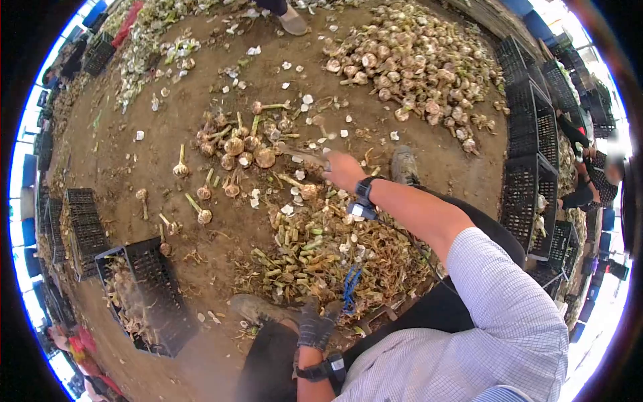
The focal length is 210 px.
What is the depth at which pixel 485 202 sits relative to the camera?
66.0 centimetres

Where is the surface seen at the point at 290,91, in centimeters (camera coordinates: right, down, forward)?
(-11.9, -41.6, 63.6)

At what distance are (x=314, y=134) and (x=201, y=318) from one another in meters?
0.807

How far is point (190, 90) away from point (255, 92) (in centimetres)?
28.4

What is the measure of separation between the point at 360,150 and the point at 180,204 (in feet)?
2.209

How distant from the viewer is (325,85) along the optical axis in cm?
63.5

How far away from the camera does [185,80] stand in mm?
563

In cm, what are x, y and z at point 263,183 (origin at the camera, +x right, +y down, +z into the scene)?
(-19.7, -8.1, 64.7)

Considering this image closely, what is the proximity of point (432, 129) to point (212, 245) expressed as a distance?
0.896 m

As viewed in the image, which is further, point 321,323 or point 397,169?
point 397,169

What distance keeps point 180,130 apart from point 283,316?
0.758m

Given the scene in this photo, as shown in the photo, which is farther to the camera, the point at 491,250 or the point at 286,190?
the point at 286,190

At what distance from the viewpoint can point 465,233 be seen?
0.252 metres

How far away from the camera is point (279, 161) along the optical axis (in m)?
0.661

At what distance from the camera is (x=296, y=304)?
63.2 centimetres

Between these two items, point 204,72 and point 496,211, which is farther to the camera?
point 496,211

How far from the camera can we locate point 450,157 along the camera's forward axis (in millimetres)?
693

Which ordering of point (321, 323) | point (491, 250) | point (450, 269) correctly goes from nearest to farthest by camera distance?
1. point (491, 250)
2. point (450, 269)
3. point (321, 323)

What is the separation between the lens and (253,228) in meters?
0.638

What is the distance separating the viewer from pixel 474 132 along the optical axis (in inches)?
25.63

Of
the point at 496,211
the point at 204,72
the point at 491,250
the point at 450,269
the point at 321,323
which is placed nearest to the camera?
the point at 491,250

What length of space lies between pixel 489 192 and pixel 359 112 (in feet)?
2.094

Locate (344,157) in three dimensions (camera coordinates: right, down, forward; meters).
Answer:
(0.053, -0.132, 0.517)
